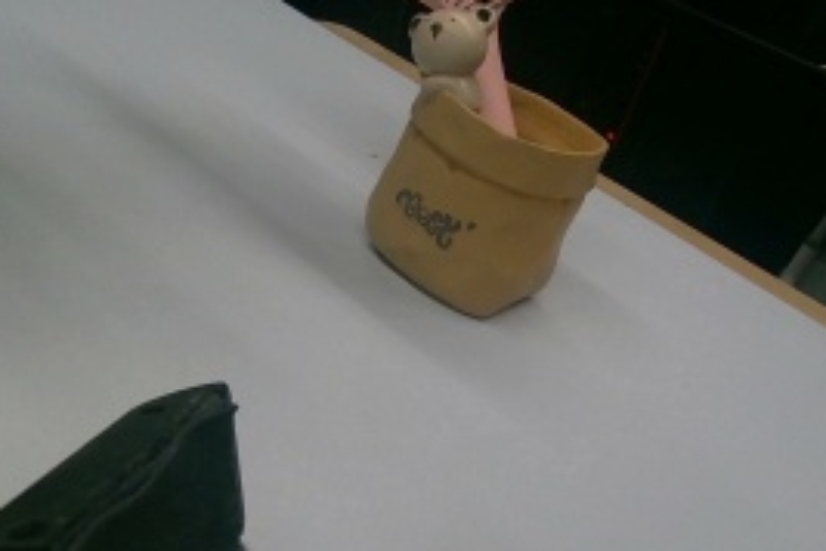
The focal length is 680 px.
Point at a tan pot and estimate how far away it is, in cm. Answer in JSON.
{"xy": [477, 196], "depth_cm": 25.2}
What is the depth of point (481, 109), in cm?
27.1
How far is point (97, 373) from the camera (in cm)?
19.2
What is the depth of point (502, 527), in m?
0.196
